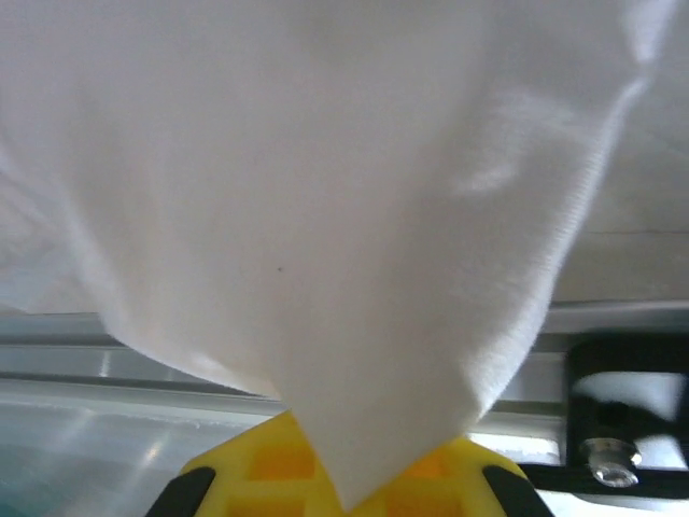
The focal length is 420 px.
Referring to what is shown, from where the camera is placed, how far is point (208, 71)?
3.08 inches

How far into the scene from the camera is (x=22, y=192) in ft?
0.376

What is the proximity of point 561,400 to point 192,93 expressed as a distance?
0.390 ft

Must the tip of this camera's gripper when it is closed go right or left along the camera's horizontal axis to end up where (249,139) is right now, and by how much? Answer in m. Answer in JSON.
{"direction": "left", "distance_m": 0.020}

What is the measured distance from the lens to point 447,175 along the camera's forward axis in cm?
7.7

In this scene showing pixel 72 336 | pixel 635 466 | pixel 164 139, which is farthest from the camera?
pixel 72 336

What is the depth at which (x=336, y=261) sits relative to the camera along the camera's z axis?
0.295ft

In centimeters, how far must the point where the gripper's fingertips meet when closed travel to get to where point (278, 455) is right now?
2.5

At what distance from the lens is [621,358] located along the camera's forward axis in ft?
0.308

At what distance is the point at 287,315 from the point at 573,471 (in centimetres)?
10.0

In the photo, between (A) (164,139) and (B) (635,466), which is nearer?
(A) (164,139)

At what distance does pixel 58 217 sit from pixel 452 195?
10.6cm

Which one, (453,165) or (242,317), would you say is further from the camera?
(242,317)

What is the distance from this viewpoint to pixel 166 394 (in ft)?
0.575

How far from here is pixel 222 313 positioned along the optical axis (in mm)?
107

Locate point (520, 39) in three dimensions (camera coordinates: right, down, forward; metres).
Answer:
(0.027, -0.033, 0.062)

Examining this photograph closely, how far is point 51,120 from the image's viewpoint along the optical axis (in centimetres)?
9.6

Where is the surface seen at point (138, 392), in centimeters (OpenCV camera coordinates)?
(-8.7, 5.8, 18.2)

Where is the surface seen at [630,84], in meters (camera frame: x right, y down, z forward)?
(0.043, -0.026, 0.062)

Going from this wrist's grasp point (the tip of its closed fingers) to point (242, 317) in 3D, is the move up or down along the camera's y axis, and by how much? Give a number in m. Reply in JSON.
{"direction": "up", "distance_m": 0.021}

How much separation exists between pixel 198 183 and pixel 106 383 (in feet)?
0.451

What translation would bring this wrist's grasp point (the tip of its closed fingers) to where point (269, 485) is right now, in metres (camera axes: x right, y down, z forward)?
(-0.011, -0.004, -0.034)

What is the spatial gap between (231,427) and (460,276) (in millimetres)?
132

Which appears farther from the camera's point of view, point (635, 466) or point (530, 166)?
point (635, 466)

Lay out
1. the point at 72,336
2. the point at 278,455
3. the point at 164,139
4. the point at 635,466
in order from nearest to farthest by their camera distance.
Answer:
1. the point at 278,455
2. the point at 164,139
3. the point at 635,466
4. the point at 72,336

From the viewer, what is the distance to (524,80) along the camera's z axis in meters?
0.066

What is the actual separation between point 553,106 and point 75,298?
0.152 metres
